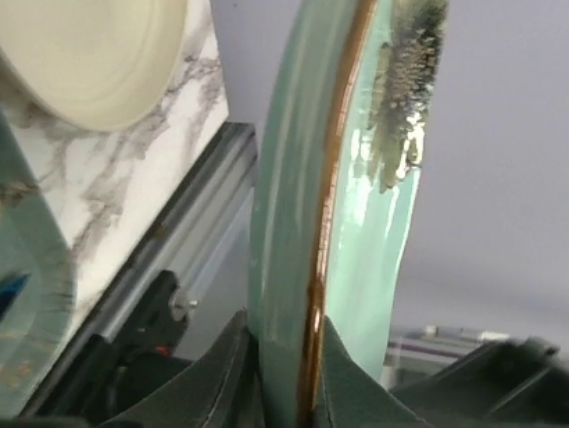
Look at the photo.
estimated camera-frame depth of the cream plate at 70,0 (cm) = 30
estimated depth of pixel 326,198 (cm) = 10
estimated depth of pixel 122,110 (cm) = 34
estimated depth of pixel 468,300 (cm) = 67
